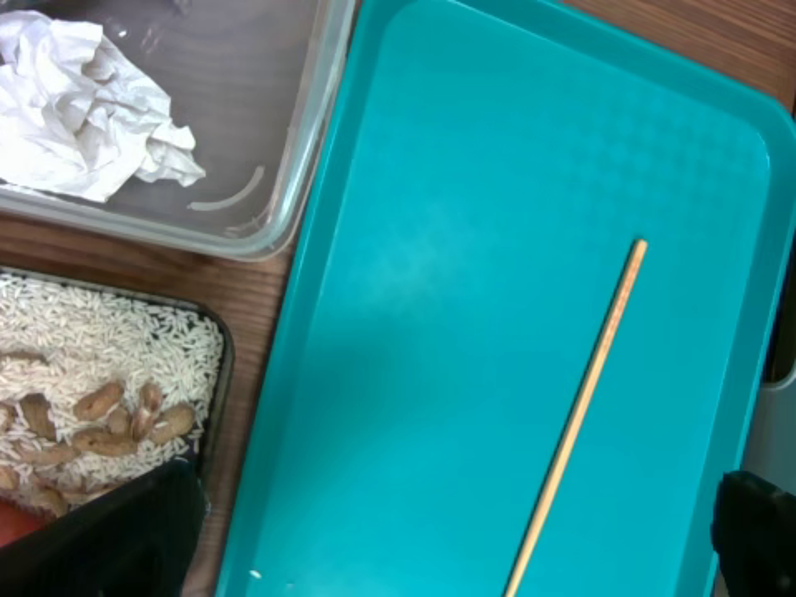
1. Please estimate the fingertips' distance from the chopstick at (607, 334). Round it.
26 centimetres.
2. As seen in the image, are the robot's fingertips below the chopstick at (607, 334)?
Yes.
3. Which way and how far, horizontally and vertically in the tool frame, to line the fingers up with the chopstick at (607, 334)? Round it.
Right: 9 centimetres, then down: 9 centimetres.
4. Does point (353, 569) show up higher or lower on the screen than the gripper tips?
Lower.
